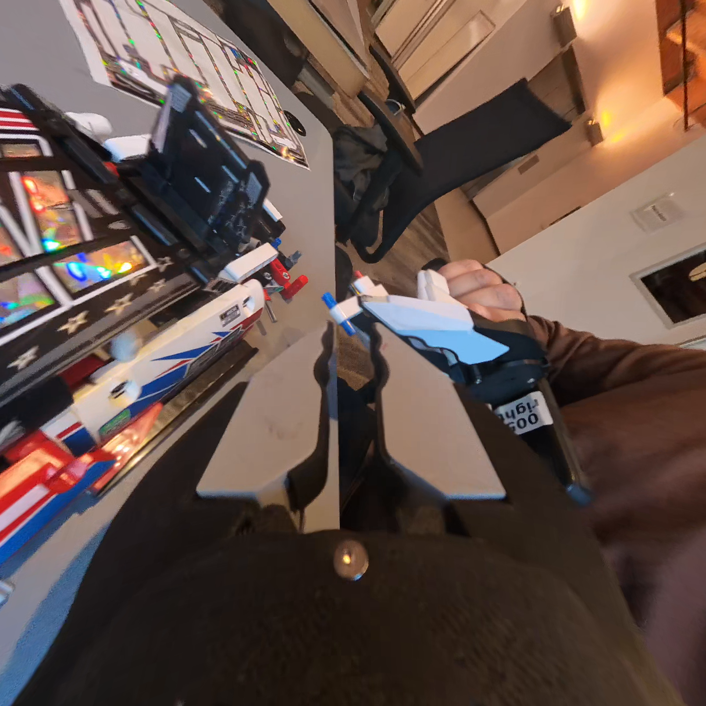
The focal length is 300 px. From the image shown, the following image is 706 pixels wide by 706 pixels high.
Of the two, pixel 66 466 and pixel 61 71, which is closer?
pixel 66 466

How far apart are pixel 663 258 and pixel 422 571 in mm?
2864

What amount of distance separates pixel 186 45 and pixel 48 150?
0.302 metres

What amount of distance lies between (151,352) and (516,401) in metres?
0.239

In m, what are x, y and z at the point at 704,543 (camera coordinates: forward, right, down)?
(0.180, 0.213, 0.115)

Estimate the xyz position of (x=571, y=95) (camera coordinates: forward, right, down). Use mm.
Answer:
(4777, 3520, -4149)

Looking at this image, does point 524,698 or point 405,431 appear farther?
point 405,431

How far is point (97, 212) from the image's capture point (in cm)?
8.6

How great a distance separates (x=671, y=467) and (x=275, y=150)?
43.5cm

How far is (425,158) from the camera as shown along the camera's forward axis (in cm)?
100.4

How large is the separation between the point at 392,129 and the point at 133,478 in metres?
0.825

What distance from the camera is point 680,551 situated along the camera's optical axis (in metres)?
0.182

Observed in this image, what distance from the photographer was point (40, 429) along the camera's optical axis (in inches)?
3.04

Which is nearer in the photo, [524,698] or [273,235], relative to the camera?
[524,698]

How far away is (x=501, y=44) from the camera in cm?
415.1

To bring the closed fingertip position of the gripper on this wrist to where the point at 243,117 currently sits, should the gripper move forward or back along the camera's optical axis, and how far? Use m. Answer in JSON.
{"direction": "forward", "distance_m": 0.135}

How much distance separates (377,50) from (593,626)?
139.7 centimetres

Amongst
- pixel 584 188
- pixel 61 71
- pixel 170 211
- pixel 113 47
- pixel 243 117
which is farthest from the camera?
pixel 584 188

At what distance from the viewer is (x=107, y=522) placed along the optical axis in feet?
0.371

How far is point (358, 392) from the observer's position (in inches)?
14.94

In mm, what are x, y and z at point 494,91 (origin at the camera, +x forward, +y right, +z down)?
(4577, 2185, -4049)

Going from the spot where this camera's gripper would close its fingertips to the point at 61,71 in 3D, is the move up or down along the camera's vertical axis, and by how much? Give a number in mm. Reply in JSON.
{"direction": "up", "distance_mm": 152}

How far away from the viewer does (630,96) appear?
454.0cm

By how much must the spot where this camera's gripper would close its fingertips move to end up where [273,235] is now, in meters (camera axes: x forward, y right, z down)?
(0.080, -0.062, -0.077)

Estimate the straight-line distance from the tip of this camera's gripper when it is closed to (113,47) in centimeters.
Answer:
26.7

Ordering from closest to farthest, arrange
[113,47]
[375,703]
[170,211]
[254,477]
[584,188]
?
1. [375,703]
2. [254,477]
3. [170,211]
4. [113,47]
5. [584,188]

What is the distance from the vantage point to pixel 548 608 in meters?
0.045
